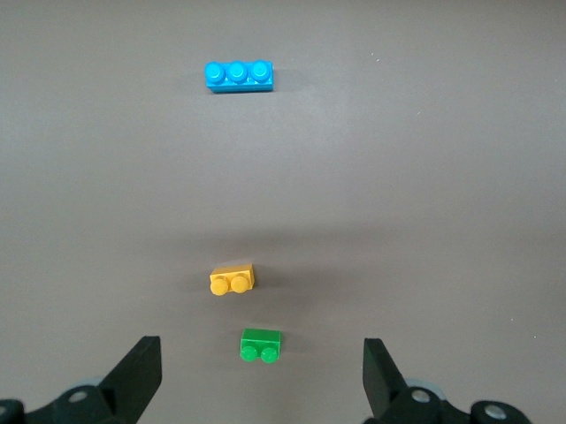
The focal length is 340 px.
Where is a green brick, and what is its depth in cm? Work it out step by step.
Location: (260, 344)
Opposite edges: (240, 343), (280, 347)
Span in the image = √((280 − 240)² + (347 − 343)²) = 40 px
Actual span ≈ 6.3 cm
Depth = focal length × actual span / span in the image = 340 × 6.3 / 40 = 53.5 cm
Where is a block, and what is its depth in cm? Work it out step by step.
Location: (233, 77)
Opposite edges: (205, 77), (272, 75)
Span in the image = √((272 − 205)² + (77 − 75)²) = 67 px
Actual span ≈ 9.3 cm
Depth = focal length × actual span / span in the image = 340 × 9.3 / 67 = 47.2 cm
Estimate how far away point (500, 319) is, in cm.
57.7
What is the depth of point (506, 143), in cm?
53.0
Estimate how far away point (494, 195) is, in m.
0.54
